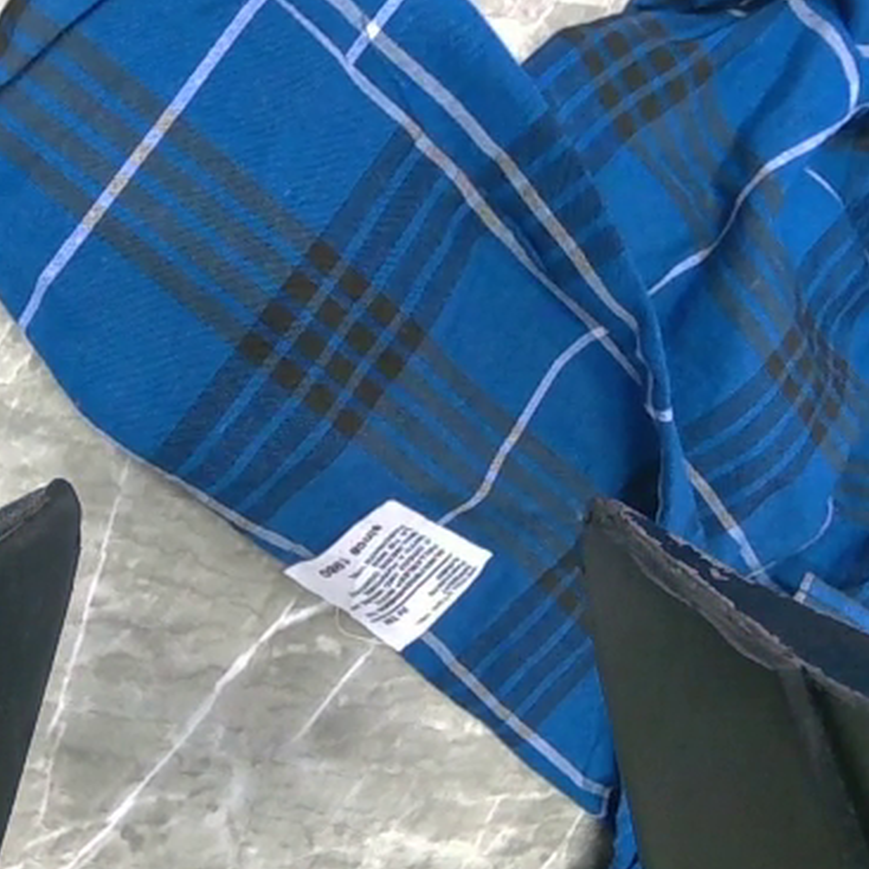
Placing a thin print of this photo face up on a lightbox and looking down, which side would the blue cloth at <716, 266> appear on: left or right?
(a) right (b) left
a
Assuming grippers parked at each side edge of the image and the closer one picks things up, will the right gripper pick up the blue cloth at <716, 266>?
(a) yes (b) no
a
